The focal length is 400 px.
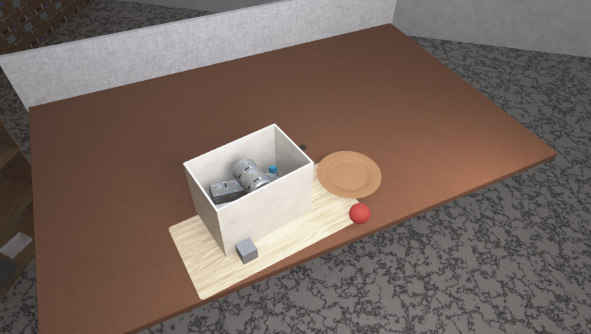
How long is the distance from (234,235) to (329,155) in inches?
19.09

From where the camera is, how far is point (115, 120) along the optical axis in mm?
1563

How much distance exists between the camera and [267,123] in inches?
61.56

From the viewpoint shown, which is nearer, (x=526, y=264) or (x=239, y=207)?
(x=239, y=207)

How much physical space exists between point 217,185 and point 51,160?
679 millimetres

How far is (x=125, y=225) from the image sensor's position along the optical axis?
123.0cm

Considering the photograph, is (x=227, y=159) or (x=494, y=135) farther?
(x=494, y=135)

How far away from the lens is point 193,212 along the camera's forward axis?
1.27 metres

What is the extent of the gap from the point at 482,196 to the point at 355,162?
1422mm

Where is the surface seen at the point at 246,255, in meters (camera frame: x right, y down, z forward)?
(-0.136, 0.246, 1.118)

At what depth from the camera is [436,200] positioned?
51.86 inches

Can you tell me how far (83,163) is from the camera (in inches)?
55.27

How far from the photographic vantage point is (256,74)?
1.79 m

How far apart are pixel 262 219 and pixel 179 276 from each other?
276mm

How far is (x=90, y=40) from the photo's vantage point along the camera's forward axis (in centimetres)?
154.0

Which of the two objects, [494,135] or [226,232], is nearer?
[226,232]

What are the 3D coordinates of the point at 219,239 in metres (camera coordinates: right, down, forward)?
(-0.210, 0.200, 1.119)
